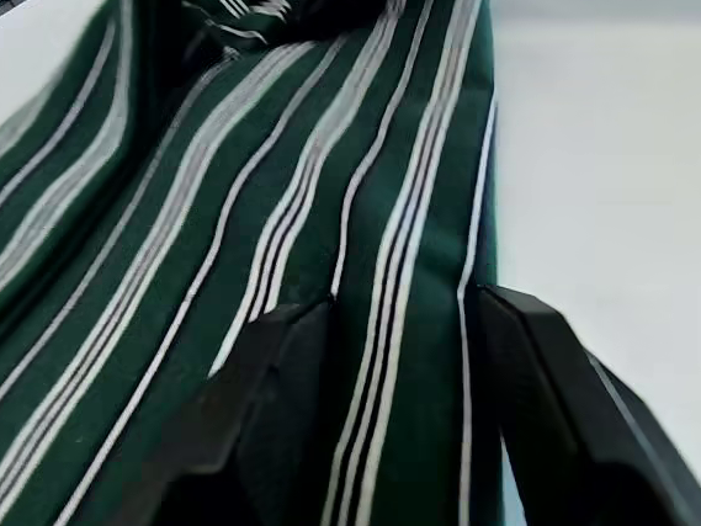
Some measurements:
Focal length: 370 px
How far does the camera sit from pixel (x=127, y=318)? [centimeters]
~11.8 cm.
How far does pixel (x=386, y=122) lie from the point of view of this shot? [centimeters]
~14.1 cm.
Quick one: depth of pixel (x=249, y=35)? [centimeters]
~20.6 cm.
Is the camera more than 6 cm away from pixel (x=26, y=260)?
Yes.
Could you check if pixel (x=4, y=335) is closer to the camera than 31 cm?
Yes.
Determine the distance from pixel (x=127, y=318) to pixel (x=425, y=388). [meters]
~0.093 m.
